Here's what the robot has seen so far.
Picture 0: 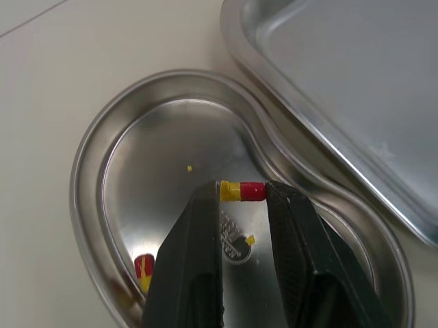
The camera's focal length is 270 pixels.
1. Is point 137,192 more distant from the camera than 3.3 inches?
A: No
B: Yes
B
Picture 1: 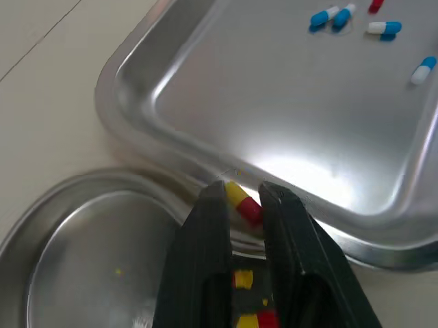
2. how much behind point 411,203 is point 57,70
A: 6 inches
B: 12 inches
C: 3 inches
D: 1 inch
C
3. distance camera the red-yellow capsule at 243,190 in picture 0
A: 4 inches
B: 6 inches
A
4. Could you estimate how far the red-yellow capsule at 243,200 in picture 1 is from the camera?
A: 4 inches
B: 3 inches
A
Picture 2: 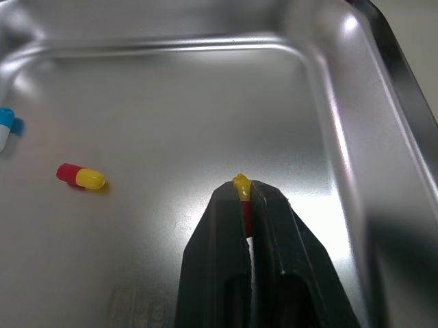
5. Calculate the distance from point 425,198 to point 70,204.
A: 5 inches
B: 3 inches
A
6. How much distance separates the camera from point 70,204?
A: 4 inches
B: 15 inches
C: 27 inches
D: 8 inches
A
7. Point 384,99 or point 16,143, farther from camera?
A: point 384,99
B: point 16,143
B
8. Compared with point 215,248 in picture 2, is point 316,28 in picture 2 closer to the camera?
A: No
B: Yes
A
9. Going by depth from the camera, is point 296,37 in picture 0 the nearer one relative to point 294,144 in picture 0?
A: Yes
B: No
B
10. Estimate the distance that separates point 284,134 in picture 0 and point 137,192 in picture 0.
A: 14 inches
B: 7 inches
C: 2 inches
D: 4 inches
D
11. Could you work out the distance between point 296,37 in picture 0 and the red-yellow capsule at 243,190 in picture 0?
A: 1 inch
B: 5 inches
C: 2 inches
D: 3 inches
B
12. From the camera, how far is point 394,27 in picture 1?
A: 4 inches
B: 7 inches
B
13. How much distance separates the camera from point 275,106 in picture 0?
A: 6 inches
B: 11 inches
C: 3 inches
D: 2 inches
A
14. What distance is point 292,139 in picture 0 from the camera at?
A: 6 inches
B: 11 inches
A
